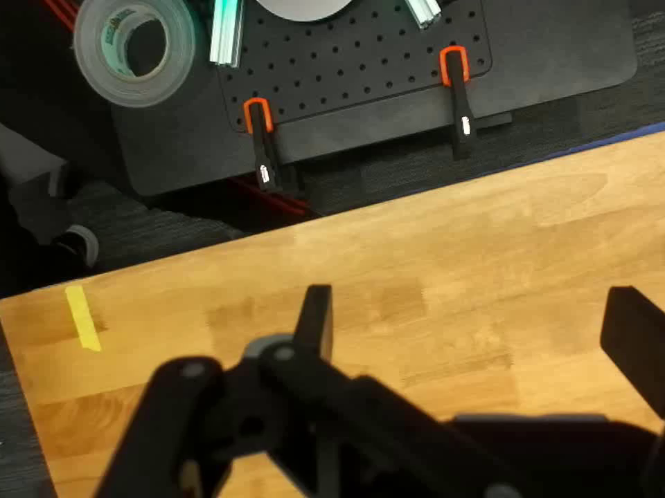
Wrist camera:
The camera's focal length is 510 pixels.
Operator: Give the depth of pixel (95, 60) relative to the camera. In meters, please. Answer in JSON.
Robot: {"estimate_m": 0.636}
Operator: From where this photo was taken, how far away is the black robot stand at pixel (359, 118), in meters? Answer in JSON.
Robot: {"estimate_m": 0.622}
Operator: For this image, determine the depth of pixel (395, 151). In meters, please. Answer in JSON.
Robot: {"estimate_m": 1.394}
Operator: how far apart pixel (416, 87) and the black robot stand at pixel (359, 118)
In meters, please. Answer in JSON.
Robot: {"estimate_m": 0.078}
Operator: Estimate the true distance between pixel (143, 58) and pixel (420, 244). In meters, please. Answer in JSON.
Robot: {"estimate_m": 0.420}
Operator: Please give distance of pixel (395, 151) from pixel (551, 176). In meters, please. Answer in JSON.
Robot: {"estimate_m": 0.873}
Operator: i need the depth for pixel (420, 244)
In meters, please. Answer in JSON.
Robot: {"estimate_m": 0.582}
